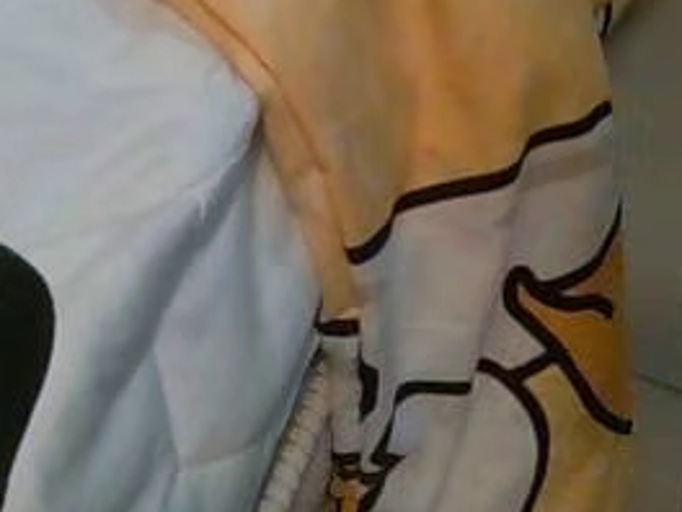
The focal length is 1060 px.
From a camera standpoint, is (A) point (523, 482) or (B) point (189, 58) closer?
(B) point (189, 58)

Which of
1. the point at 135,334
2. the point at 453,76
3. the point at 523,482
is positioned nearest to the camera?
the point at 135,334

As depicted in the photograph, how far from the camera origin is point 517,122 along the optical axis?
35.8cm

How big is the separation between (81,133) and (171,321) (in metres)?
0.057

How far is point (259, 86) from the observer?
30.3 centimetres

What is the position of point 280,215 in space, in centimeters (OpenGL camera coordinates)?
(-1.9, 1.2, -31.9)

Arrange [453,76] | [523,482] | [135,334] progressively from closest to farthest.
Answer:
[135,334] < [453,76] < [523,482]

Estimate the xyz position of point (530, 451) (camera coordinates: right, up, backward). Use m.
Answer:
(0.074, -0.076, -0.417)

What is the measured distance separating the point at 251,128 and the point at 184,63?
2.7 centimetres

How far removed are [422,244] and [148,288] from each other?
4.76 inches

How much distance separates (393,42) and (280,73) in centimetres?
5.4

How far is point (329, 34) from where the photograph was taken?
0.313 meters

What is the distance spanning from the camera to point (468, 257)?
14.78 inches

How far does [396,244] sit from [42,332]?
0.858ft

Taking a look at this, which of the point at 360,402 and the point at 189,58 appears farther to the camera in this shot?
the point at 360,402

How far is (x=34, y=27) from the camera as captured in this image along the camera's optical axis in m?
0.297

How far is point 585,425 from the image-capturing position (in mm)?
427

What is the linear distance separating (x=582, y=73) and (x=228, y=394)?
0.166 m

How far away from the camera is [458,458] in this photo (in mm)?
404

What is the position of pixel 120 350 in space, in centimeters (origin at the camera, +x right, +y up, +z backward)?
(-5.6, -2.4, -26.5)

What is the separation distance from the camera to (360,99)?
12.87 inches

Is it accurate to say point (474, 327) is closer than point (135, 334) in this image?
No

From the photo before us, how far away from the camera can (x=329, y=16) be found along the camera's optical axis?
312 millimetres
